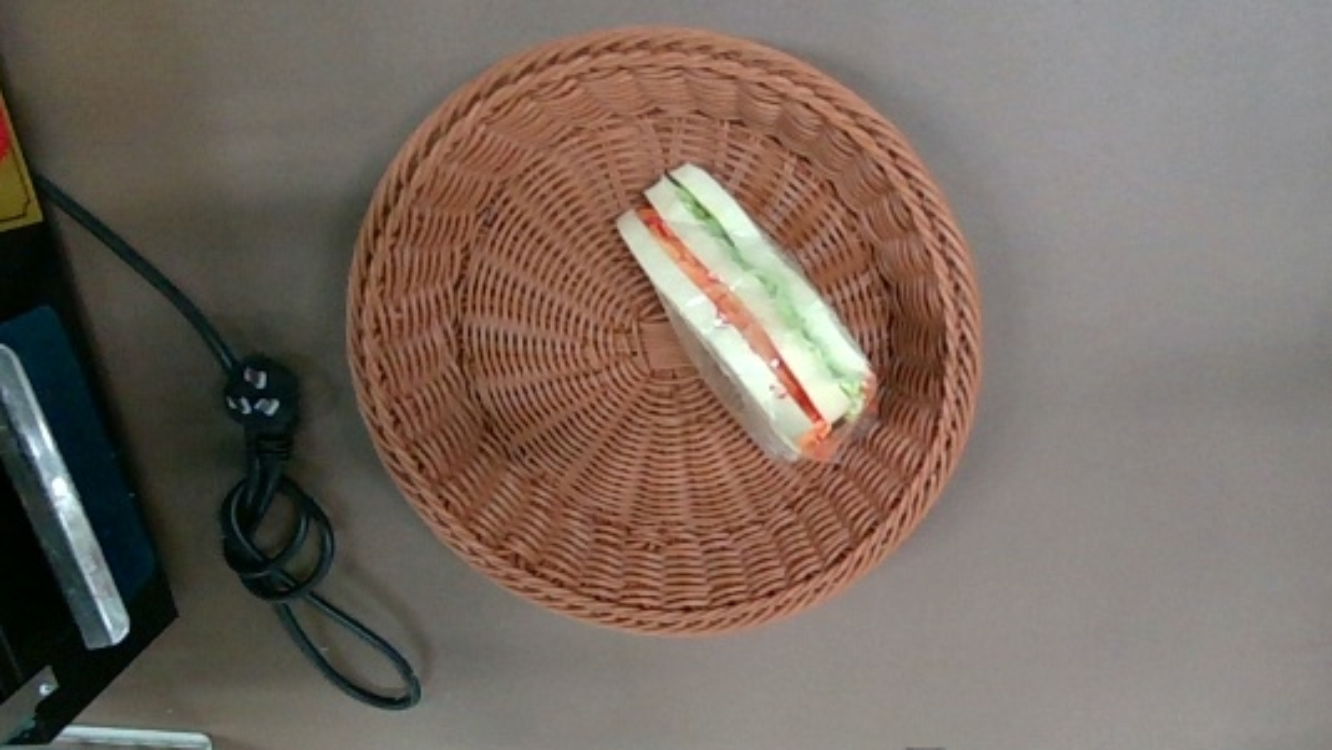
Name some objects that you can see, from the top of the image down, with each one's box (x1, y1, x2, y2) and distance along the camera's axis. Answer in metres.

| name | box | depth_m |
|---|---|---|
| brown wicker basket | [349, 27, 981, 635] | 0.489 |
| wrapped sandwich | [617, 164, 876, 461] | 0.418 |
| black power cord | [32, 174, 421, 710] | 0.487 |

